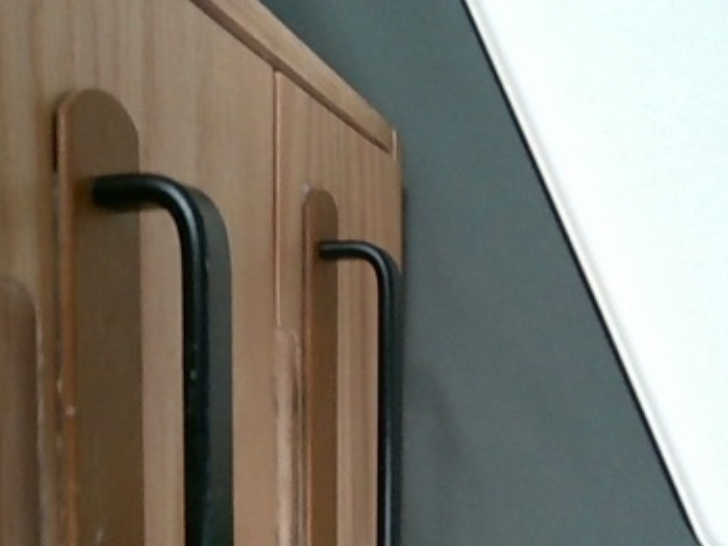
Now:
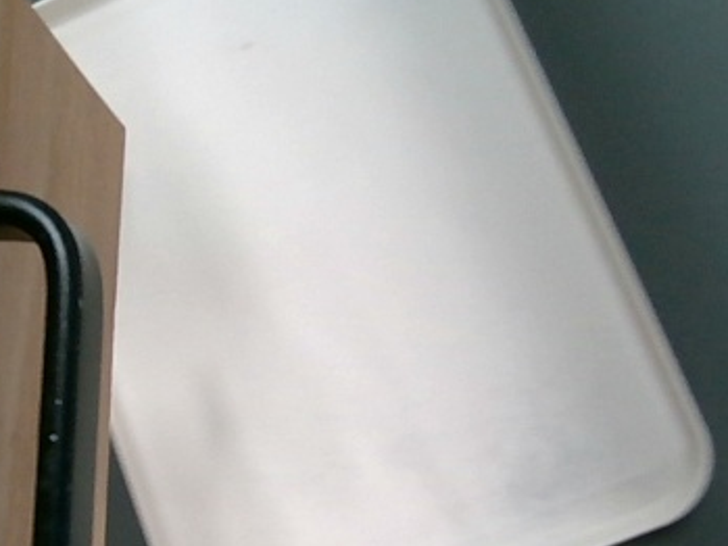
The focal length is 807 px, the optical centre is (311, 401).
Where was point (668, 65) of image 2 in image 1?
out of view
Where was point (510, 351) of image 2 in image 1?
out of view
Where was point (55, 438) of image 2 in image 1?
moved
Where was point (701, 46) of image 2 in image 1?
out of view
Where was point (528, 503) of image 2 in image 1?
out of view
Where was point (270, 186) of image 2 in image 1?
out of view
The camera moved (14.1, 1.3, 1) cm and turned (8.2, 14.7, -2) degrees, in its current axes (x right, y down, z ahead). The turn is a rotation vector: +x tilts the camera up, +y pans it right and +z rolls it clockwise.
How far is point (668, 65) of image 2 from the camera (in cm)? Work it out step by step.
Match in image 1: out of view, so can't triangulate
Depth by eye ≈ 40.6 cm
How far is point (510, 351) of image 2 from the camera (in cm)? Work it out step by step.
Match in image 1: out of view, so can't triangulate
Depth by eye ≈ 39.8 cm
